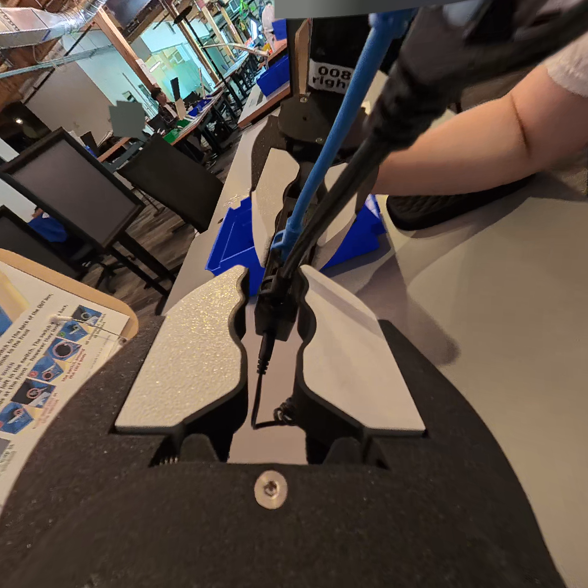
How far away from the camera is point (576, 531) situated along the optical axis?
0.668 ft

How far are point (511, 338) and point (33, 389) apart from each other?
1.657 ft

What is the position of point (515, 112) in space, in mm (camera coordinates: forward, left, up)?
(345, -252, 209)

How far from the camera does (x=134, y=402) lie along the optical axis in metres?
0.065

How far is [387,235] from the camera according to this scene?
1.553 feet

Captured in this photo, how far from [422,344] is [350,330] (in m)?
0.272

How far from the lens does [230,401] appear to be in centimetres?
6.9

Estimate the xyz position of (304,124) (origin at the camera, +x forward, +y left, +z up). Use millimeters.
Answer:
(222, -8, 132)

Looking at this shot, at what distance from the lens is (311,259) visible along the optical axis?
0.195 meters

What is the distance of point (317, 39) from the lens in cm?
18.1

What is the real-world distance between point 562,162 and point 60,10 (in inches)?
268.59

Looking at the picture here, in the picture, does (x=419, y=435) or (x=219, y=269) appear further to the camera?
(x=219, y=269)

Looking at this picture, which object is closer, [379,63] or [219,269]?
[379,63]

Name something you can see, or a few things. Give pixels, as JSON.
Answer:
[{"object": "black cord", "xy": [266, 352]}]

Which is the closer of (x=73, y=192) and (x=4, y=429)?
(x=4, y=429)

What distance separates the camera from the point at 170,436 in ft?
0.200

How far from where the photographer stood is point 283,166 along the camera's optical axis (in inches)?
8.42

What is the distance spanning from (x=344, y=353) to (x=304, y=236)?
0.157 ft
